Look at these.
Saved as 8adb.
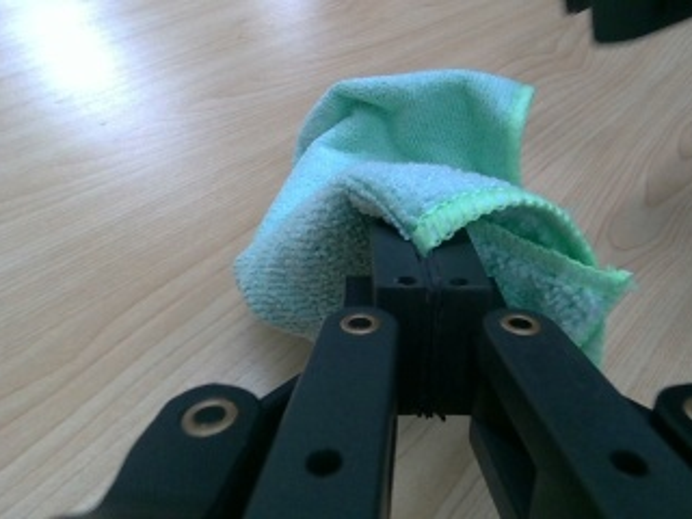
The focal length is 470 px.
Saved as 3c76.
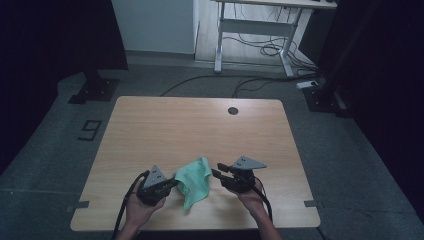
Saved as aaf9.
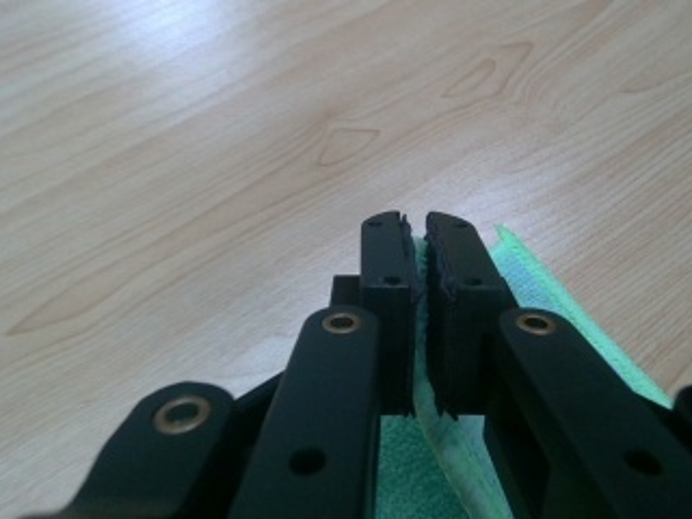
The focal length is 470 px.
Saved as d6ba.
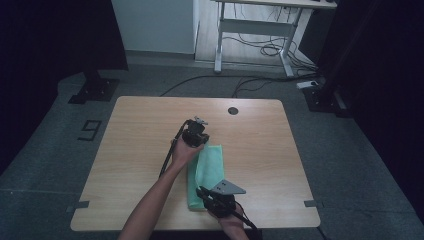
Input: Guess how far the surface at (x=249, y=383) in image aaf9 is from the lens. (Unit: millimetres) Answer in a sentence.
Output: From the look of it, the surface at (x=249, y=383) in image aaf9 is 161 millimeters from the camera.
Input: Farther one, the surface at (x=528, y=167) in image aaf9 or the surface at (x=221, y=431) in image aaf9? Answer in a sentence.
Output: Between the surface at (x=528, y=167) in image aaf9 and the surface at (x=221, y=431) in image aaf9, the object deeper in the scene is the surface at (x=528, y=167) in image aaf9.
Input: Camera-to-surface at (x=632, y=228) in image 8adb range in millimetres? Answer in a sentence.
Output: The surface at (x=632, y=228) in image 8adb sits 232 millimeters from the camera.
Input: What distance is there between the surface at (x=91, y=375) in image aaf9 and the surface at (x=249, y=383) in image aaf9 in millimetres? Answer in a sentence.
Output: The straight-line distance between the surface at (x=91, y=375) in image aaf9 and the surface at (x=249, y=383) in image aaf9 is 52 millimeters.
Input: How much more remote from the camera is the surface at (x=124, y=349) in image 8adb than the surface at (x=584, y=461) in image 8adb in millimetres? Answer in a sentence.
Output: Relative to the surface at (x=584, y=461) in image 8adb, the surface at (x=124, y=349) in image 8adb is further back by 146 millimeters.
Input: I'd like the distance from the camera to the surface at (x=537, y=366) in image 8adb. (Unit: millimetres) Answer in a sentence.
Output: The surface at (x=537, y=366) in image 8adb sits 63 millimeters from the camera.
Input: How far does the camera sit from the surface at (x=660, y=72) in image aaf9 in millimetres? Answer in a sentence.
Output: The surface at (x=660, y=72) in image aaf9 is at a depth of 223 millimeters.
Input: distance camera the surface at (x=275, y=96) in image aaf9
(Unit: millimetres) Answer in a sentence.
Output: The distance between the camera and the surface at (x=275, y=96) in image aaf9 comes out to 213 millimeters.
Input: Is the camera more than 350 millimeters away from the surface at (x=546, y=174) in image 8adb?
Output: No.
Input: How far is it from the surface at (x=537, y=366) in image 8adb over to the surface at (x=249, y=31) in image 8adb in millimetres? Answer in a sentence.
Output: The vector from the surface at (x=537, y=366) in image 8adb to the surface at (x=249, y=31) in image 8adb has a length of 350 millimeters.
